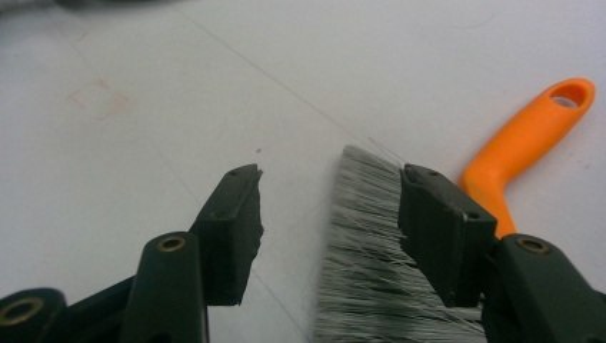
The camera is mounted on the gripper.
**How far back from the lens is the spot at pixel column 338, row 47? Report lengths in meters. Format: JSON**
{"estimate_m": 0.236}

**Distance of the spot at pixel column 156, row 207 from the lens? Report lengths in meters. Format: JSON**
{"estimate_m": 0.167}

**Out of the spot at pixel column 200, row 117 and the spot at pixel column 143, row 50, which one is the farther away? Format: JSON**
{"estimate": "spot at pixel column 143, row 50"}

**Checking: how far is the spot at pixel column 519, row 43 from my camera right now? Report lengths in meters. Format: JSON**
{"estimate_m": 0.227}

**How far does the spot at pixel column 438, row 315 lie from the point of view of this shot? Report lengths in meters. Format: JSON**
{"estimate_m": 0.130}

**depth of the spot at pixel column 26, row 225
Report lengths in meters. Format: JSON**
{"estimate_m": 0.165}

